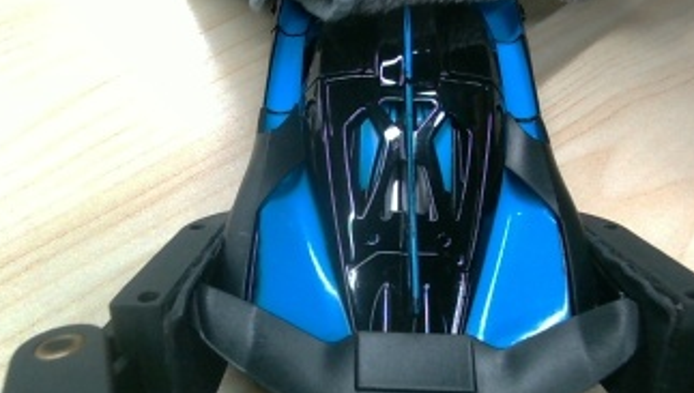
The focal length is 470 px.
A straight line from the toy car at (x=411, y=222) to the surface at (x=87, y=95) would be 0.12 m long.
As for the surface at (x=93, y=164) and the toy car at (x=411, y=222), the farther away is the surface at (x=93, y=164).
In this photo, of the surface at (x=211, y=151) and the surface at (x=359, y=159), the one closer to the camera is the surface at (x=359, y=159).
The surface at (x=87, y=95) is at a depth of 0.14 m.
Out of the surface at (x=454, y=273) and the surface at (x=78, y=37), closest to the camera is the surface at (x=454, y=273).
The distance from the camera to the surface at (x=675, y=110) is 0.14 m.
